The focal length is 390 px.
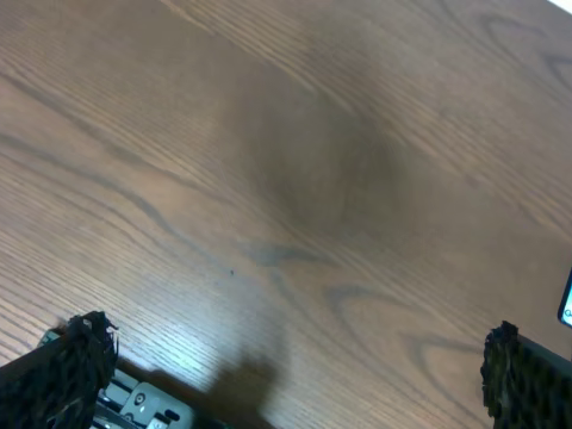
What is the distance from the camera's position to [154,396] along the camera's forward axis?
37.5 cm

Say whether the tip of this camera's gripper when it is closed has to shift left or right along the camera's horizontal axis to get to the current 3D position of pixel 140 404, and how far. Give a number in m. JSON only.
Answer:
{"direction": "left", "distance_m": 0.141}

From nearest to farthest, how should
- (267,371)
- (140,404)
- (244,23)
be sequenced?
1. (140,404)
2. (267,371)
3. (244,23)

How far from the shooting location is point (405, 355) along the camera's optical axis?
0.44 meters

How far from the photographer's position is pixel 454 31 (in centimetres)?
54.9

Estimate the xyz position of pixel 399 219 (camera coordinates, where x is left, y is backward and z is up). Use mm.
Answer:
(-140, -472, -7)

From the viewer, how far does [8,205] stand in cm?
42.7

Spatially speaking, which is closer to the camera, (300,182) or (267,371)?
(267,371)

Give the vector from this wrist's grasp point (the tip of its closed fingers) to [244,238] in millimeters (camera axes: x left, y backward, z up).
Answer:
(48, -350, 6)

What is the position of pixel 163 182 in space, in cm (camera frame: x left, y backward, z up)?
(14.0, -45.0, 3.6)

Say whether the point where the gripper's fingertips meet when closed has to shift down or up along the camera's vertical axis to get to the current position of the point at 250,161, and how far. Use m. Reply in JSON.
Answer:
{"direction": "up", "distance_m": 0.097}

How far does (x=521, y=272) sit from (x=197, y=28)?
516mm

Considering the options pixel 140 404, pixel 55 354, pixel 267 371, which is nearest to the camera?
pixel 55 354

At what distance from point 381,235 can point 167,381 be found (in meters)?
0.29

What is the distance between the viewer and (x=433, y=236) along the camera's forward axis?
1.549 feet

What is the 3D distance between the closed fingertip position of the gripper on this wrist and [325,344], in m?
0.36

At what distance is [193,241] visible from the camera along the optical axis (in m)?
0.44

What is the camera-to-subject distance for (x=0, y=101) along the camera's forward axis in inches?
17.73

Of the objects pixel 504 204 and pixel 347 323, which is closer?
pixel 347 323

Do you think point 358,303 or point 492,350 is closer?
point 492,350

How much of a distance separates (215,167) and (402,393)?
0.34m

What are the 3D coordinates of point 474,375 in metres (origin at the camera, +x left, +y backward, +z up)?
(-0.219, -0.439, -0.187)

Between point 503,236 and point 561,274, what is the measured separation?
0.09 m

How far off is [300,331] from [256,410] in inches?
3.66

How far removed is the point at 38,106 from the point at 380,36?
0.44 metres

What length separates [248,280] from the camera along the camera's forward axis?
17.18 inches

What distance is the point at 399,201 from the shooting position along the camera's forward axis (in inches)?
18.81
